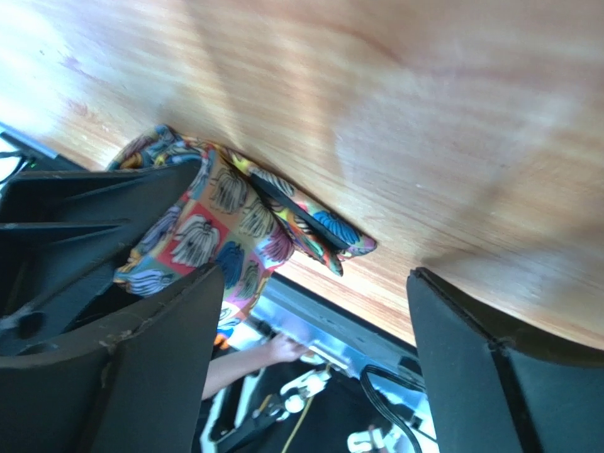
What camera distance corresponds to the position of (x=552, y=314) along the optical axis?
4.85 inches

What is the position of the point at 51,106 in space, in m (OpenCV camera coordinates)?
(-0.165, -0.079, 0.270)

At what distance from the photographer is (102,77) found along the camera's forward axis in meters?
0.165

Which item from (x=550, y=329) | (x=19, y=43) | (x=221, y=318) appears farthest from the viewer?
(x=19, y=43)

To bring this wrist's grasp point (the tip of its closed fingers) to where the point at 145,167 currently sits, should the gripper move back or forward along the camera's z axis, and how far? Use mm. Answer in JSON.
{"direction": "forward", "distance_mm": 23}

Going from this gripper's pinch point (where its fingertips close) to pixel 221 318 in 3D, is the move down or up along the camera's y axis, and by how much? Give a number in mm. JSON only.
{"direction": "down", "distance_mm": 20}

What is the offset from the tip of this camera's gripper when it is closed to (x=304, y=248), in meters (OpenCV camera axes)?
(-0.003, -0.007, 0.028)

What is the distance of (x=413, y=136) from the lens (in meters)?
0.088

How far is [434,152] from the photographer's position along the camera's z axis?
0.289ft

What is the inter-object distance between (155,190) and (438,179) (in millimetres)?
110

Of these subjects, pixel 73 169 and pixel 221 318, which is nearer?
pixel 221 318

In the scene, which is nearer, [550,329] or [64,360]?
[64,360]

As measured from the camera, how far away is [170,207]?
151mm

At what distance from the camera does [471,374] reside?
85 millimetres

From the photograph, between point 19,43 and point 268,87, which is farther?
point 19,43

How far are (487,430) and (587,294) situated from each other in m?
0.050

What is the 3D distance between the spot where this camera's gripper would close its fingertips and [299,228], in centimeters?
2.1

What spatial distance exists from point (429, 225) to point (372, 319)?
7.17 inches

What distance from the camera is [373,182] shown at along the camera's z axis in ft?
0.379

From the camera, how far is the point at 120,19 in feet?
0.381

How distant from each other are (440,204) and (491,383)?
46 mm

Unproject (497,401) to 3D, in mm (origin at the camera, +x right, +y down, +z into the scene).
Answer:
(36, 32, 72)

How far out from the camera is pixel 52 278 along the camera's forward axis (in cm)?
15.2

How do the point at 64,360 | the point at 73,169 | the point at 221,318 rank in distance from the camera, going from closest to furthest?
1. the point at 64,360
2. the point at 221,318
3. the point at 73,169

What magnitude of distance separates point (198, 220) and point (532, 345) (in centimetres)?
10.8

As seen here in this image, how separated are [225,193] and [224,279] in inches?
1.29

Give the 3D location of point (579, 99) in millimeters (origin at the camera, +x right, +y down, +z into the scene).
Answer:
(41, -19, 58)
